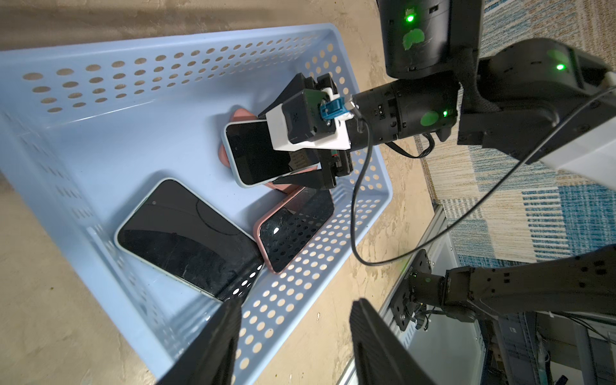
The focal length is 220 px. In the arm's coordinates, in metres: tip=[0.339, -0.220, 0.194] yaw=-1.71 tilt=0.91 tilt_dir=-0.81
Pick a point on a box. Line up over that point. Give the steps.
Box: pixel (99, 83)
Where the gripper would land: (199, 266)
Gap right in the picture ≈ -0.089 m
Gap up in the picture ≈ 0.134 m
Picture right, in the arm's axes = (cos(yaw), sin(yaw)) = (cos(-1.71), sin(-1.71)) = (-0.139, -0.990)
Picture up, in the arm's axes = (-sin(yaw), cos(yaw)) = (0.990, -0.139)
Move = gap right * picture right + gap up * picture up = -0.089 * (-0.139, -0.990) + 0.134 * (0.990, -0.139) = (0.145, 0.069) m
Goal = tip + move = (0.339, -0.220) + (0.145, 0.069) = (0.484, -0.151) m
Length of the move = sqrt(0.145^2 + 0.069^2) = 0.161 m
Lined up before the move (within 0.02 m)? 0.161 >= 0.02, so no
